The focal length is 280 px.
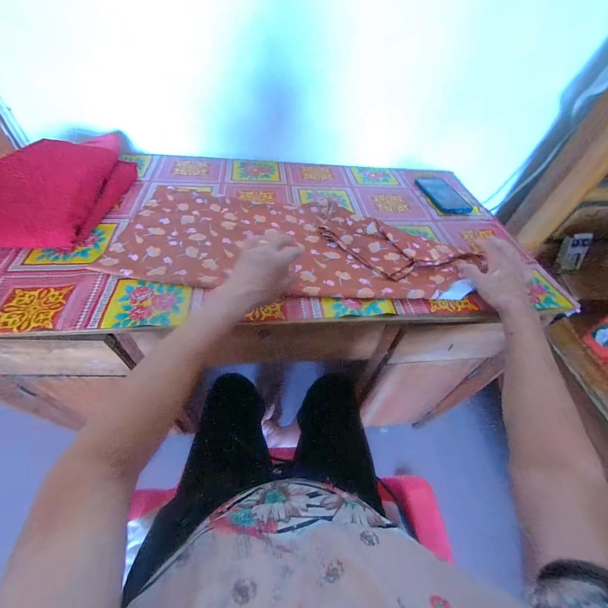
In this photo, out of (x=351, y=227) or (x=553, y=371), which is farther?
(x=351, y=227)

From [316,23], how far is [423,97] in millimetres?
546

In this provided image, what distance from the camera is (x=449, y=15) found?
3.366 feet

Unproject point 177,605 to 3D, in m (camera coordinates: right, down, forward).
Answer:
(-0.098, 0.234, 0.218)

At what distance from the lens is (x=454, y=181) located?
0.83 metres

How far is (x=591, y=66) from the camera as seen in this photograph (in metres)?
0.70

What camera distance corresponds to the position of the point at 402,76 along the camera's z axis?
1222 millimetres

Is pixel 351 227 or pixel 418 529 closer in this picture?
pixel 418 529

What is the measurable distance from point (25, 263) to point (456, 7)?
1508mm

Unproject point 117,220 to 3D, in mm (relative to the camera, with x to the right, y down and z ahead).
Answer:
(-367, -164, 555)

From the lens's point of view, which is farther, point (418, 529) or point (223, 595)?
point (418, 529)

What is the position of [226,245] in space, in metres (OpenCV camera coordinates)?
(-0.144, -0.110, 0.527)

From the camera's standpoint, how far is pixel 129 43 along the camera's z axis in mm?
1266

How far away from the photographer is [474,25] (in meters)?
1.00

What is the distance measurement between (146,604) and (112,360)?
36.5 centimetres

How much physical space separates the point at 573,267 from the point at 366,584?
4.016 feet

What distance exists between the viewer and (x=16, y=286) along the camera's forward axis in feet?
1.42

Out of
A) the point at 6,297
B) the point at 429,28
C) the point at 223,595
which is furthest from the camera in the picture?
the point at 429,28

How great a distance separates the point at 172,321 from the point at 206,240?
0.612 ft

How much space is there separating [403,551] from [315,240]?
1.541ft

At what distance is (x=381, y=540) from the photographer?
0.925 feet

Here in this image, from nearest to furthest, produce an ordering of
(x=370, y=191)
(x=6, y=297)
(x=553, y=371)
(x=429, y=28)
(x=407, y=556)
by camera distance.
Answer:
(x=407, y=556) → (x=553, y=371) → (x=6, y=297) → (x=370, y=191) → (x=429, y=28)

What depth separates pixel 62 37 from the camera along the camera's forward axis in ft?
3.90
